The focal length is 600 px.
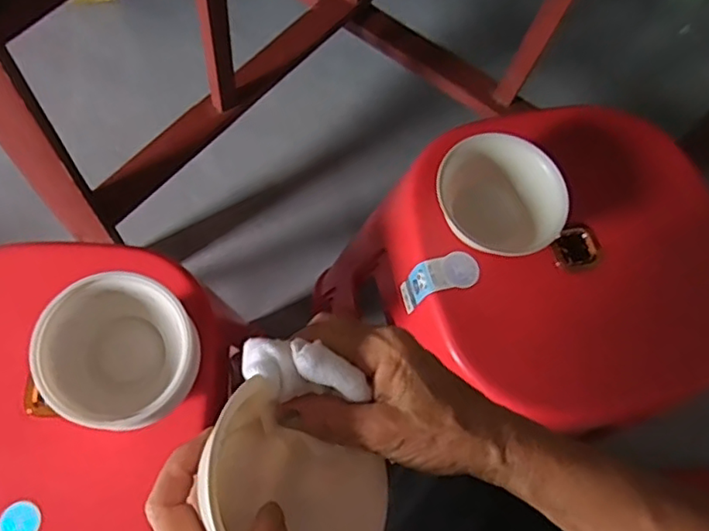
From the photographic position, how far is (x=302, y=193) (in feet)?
3.809

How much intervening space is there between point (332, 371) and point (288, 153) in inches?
38.65

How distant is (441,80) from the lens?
995 millimetres

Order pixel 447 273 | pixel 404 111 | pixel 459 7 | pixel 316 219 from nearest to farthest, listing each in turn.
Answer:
pixel 447 273
pixel 316 219
pixel 404 111
pixel 459 7

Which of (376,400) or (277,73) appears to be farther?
(277,73)

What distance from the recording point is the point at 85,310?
467mm

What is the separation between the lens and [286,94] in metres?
1.319

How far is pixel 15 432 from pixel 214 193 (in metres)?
0.667

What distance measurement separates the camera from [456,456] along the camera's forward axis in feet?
0.956

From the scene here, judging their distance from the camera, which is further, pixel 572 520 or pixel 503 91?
pixel 503 91

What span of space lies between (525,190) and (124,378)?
37.2cm

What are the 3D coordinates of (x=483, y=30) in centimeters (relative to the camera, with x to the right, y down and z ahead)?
(31.2, -57.0, 148.3)

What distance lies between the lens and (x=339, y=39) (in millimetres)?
1370

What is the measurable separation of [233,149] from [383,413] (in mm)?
938

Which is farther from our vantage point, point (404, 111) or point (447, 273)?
point (404, 111)

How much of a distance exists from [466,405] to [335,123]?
1033 mm

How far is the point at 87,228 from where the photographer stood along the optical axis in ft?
2.588

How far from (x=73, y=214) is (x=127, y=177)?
14.4cm

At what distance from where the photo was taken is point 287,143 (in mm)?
1235

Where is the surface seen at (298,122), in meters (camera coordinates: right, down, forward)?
(-0.118, -0.302, 1.271)

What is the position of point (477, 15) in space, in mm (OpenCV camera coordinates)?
(295, -602, 1468)

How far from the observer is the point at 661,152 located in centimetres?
55.9

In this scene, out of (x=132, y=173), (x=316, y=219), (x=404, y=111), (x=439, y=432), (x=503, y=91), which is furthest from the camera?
(x=404, y=111)
